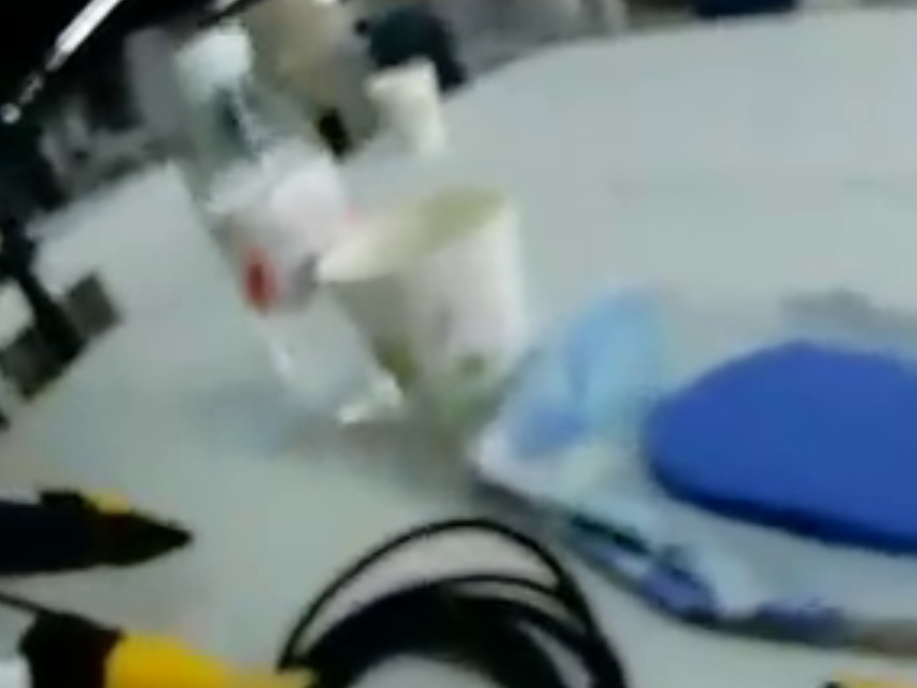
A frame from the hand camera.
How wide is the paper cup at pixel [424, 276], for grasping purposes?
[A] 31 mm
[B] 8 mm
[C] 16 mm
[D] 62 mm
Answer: [D]
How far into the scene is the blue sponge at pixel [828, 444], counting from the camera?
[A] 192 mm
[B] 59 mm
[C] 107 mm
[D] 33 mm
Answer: [A]
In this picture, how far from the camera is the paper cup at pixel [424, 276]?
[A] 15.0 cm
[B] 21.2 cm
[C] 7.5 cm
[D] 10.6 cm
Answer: [B]
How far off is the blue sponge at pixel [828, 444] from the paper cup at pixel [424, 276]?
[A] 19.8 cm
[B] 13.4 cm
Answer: [B]
